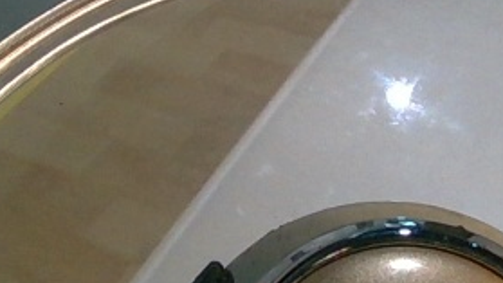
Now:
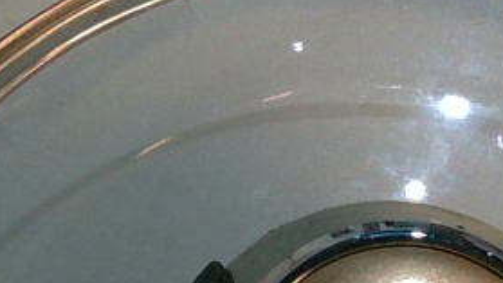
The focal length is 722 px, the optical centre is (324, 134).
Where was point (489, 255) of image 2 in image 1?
on the gripper
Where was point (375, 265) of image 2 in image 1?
moved
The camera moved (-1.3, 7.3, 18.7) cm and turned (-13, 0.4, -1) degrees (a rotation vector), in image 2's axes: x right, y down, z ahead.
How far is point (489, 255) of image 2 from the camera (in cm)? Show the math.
Match in image 1: it moves with the camera, so can't triangulate
Depth ≈ 8.5 cm
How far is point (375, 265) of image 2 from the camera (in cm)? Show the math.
Match in image 1: it moved, so can't triangulate
Depth ≈ 8.4 cm
